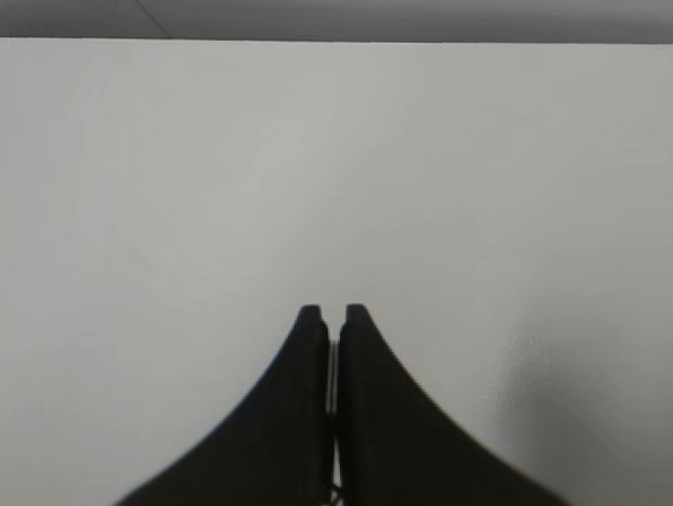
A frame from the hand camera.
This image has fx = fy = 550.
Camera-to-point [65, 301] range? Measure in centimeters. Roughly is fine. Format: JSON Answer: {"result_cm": 35}
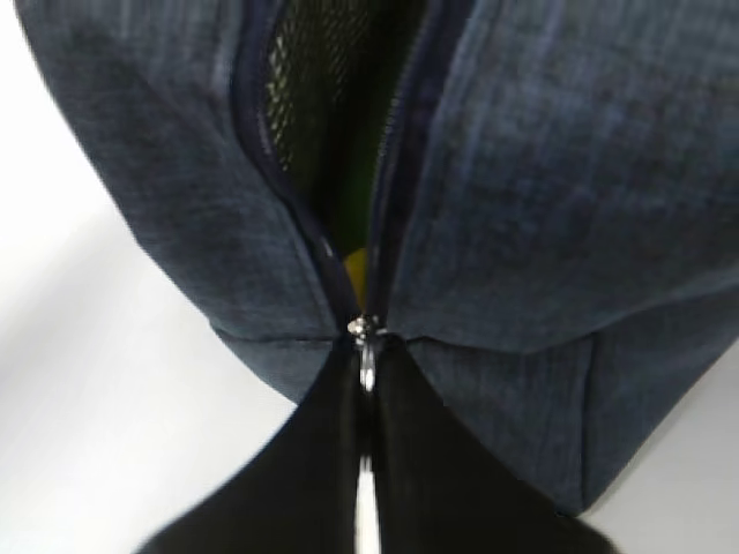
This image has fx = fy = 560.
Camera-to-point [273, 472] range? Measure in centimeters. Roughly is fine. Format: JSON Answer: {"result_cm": 7}
